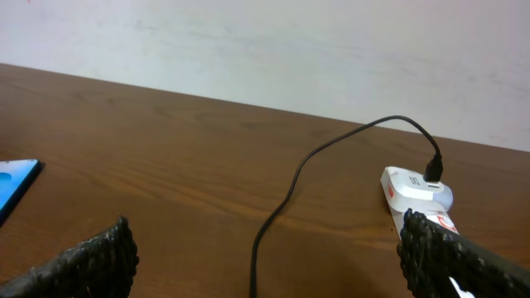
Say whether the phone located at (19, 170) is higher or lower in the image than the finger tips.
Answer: higher
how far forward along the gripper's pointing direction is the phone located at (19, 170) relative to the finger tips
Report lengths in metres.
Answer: 0.228 m
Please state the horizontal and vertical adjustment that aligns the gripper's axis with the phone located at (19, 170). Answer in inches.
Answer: left by 12.5 in, down by 4.0 in
